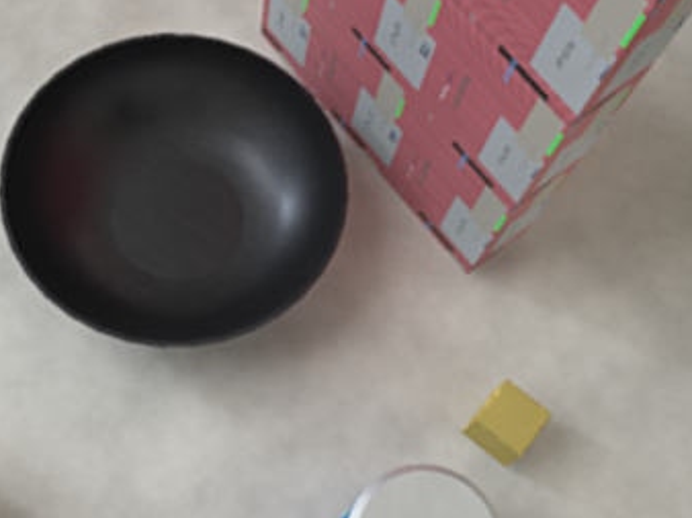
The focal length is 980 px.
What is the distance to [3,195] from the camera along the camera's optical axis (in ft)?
1.758

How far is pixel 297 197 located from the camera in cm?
59.8

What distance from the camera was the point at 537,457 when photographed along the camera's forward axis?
575 millimetres

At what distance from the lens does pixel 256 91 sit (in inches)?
23.84

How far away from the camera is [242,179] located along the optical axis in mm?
613

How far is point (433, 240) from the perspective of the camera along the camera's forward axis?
62.0cm

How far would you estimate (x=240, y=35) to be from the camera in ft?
2.161

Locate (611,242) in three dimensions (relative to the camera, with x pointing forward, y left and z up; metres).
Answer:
(0.637, -0.168, 0.010)

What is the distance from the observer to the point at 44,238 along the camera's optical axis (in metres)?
0.559

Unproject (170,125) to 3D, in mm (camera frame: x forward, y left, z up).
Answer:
(615, 109, 83)

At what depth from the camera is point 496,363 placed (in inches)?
23.41

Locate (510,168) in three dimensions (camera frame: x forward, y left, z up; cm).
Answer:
(50.7, -8.3, 4.5)
